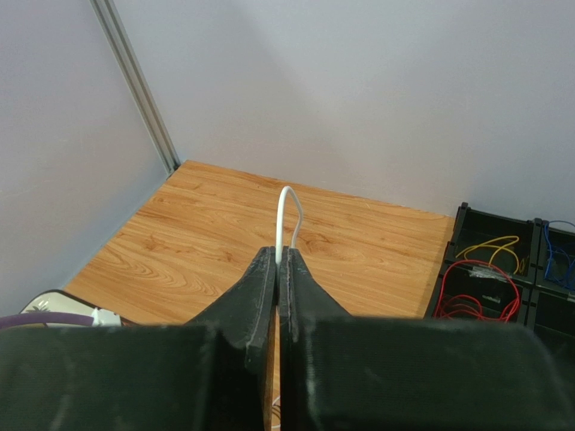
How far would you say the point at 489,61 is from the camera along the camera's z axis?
0.538 metres

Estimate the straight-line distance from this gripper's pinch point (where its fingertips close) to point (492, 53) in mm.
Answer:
530

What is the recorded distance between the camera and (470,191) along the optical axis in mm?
701

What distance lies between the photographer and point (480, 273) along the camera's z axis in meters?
0.572

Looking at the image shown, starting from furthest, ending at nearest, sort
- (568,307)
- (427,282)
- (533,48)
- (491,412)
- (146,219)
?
1. (146,219)
2. (427,282)
3. (568,307)
4. (533,48)
5. (491,412)

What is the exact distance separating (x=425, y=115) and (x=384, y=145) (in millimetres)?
97

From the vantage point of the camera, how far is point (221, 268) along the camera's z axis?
0.752 meters

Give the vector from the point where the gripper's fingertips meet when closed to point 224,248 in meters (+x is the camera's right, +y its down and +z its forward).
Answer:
(-0.124, 0.050, 0.637)

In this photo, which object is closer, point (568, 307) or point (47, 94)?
point (568, 307)

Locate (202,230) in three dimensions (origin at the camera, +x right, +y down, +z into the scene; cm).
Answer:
(-18.3, 3.3, 83.1)

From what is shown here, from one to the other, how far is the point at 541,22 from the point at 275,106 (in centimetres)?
43.9

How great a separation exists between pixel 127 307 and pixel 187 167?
412mm

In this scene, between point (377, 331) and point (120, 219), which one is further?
point (120, 219)

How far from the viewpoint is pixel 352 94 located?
668 millimetres

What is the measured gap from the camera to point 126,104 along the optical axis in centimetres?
87.8

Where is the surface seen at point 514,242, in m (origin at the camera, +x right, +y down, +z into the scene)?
(0.394, 0.047, 0.677)

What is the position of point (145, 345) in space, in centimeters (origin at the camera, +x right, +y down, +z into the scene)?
(-1.2, 1.1, 3.3)

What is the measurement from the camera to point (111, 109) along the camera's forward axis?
33.23 inches

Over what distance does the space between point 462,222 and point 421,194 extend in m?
0.129

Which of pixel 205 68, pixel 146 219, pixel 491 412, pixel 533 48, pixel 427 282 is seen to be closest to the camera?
pixel 491 412

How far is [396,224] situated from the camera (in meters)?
0.767

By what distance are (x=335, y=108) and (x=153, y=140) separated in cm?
50.6

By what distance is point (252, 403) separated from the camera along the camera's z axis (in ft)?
0.198

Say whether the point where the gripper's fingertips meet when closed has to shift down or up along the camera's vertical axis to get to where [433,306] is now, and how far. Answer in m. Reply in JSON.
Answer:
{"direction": "down", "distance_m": 0.112}

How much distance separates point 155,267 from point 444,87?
2.021 feet

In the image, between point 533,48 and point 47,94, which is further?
point 47,94

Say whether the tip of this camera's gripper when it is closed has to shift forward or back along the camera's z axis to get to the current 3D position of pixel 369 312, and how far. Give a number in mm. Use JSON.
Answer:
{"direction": "forward", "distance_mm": 494}
